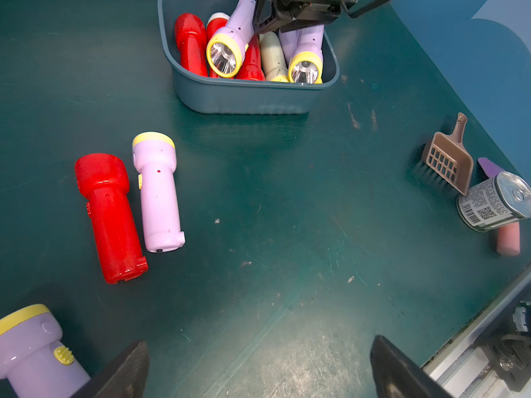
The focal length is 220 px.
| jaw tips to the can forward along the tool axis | 23.0 cm |
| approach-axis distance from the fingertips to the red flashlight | 12.0 cm |
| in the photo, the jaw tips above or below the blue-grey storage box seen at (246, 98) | below |
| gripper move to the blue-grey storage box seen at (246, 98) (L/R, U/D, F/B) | left by 1.7 cm, then up by 7.4 cm, then forward by 26.3 cm |
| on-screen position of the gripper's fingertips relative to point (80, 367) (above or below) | above |
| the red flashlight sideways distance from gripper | left by 14.0 cm |
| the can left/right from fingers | right by 34.7 cm |
